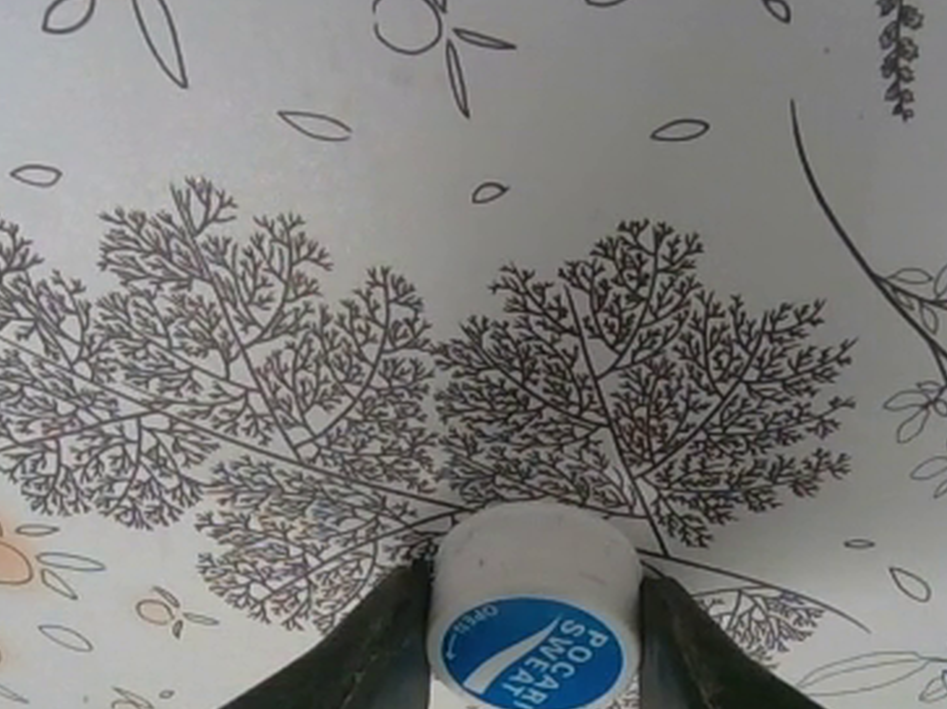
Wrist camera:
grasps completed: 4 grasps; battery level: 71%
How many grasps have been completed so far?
So far, 4 grasps have been completed.
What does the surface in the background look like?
It is a pale grey-white surface printed with dark line drawings of branching plants and leaves.
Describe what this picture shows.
A white bottle cap with a blue Pocari Sweat logo sits between two dark gripper fingers, in front of a pale surface patterned with plant drawings.
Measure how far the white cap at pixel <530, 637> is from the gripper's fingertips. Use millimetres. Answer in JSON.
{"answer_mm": 13}
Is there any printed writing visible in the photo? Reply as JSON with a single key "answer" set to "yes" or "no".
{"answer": "yes"}
